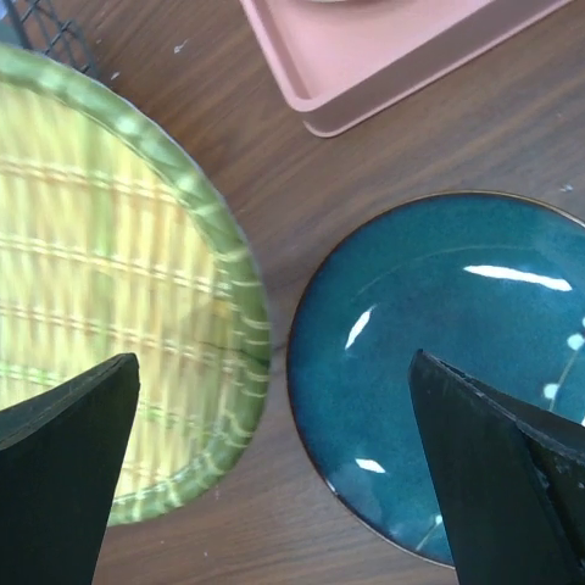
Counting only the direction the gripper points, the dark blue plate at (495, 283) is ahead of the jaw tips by 3.9 inches.
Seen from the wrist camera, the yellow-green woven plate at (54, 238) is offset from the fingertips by 2.9 inches to the left.
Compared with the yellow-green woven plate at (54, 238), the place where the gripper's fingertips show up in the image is lower.
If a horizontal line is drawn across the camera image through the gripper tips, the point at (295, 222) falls above it.
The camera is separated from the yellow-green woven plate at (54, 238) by 6.4 inches.
